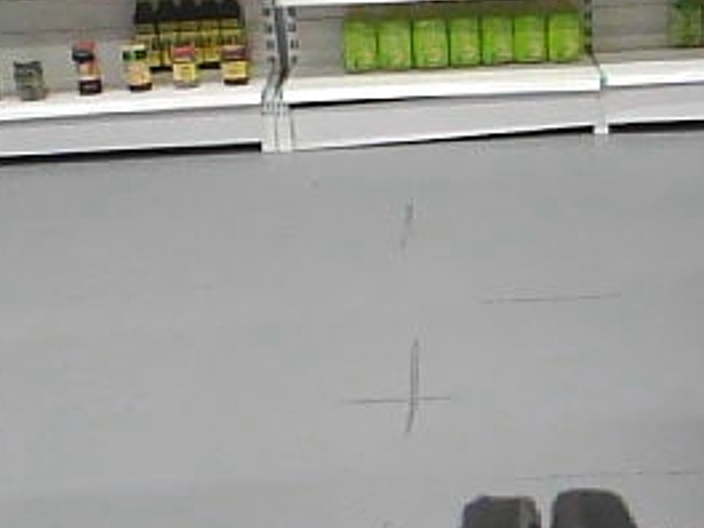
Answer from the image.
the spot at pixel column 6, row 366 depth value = 2.6 m
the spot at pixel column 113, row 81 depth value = 4.0 m
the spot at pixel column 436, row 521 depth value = 1.9 m
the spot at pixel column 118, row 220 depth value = 3.3 m
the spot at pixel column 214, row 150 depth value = 3.8 m
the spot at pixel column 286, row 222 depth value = 3.2 m
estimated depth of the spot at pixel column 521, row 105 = 3.7 m
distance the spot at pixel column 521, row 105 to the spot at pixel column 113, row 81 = 1.2 m
